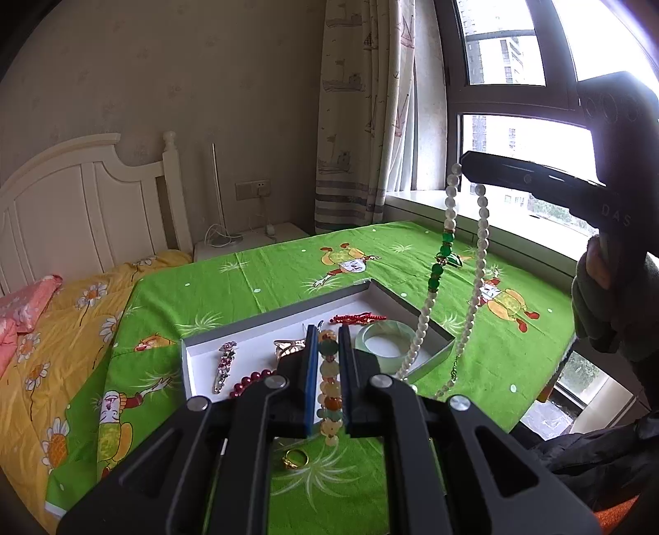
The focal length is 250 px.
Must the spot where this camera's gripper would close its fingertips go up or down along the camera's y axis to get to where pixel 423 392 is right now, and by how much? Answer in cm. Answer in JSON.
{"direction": "down", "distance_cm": 9.5}

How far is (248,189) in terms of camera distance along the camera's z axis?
3.849ft

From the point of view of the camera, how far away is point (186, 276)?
0.492 metres

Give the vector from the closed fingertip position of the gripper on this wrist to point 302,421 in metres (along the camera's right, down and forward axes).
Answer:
(-0.008, 0.012, -0.062)

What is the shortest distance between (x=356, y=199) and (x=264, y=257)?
0.633 metres

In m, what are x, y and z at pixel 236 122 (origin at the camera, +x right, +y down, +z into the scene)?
(-0.442, -0.713, 1.010)

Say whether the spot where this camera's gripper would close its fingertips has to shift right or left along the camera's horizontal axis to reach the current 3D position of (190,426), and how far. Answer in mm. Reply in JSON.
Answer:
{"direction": "left", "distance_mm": 39}

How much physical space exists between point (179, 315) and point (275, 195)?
999mm

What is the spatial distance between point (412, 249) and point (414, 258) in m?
0.049

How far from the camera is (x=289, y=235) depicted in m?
1.134

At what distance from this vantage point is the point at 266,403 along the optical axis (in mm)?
69

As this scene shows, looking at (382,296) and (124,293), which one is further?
(124,293)

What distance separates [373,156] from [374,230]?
12.37 inches

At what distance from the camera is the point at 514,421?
17.7cm

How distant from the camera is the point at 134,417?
190mm

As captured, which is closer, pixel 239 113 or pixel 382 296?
pixel 382 296

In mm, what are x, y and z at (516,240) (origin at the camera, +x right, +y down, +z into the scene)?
(453, -73, 488)

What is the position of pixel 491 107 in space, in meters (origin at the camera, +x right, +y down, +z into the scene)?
(0.667, -0.670, 0.714)

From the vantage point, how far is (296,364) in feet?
0.307

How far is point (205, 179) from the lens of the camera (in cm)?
105.3

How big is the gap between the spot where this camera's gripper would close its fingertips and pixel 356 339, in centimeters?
17.7

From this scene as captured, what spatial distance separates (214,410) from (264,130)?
4.233 feet

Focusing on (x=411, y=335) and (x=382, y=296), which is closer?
(x=411, y=335)

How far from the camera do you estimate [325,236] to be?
0.669 m

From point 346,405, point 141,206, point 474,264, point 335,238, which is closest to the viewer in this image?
point 346,405

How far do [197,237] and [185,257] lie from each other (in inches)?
6.69

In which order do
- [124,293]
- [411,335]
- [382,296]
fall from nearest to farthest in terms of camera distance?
[411,335]
[382,296]
[124,293]
